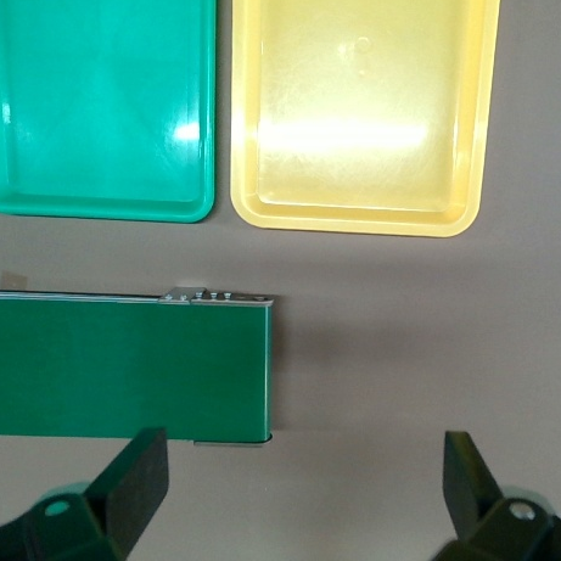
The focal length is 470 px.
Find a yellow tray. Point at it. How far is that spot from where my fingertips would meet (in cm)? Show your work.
Where the fingertips would meet: at (310, 442), depth ≈ 16.4 cm
Yellow tray: at (364, 73), depth ≈ 50.2 cm
Forward = object depth − fingertip depth = 50.2 − 16.4 = 33.8 cm
Right of the fingertips ≈ 3.5 cm
Down from the fingertips ≈ -27.1 cm
Distance = √(forward² + right² + down²) = √(33.8² + 3.5² + (-27.1)²) = 43.5 cm
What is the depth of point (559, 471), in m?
0.59
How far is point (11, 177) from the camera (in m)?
0.52
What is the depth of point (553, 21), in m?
0.50
